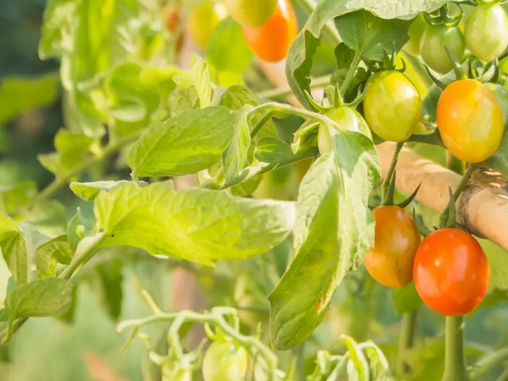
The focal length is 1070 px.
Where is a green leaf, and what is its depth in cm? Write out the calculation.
Pixel: (325, 235)
Endpoints: (285, 348), (360, 133)
Apparent size = sqrt((360 - 285)**2 + (348 - 133)**2) = 228 px
Physical size ~ 9.6 cm
Distance = focal length * physical size / apparent size = 1070 * 9.6 / 228 = 45.1 cm
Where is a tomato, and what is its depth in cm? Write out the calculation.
Pixel: (451, 272)
Endpoints: (445, 229), (457, 315)
Apparent size = sqrt((457 - 445)**2 + (315 - 229)**2) = 87 px
Physical size ~ 4.2 cm
Distance = focal length * physical size / apparent size = 1070 * 4.2 / 87 = 51.7 cm
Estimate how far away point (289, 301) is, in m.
0.46
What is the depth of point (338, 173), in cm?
44.5
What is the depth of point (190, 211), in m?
0.44
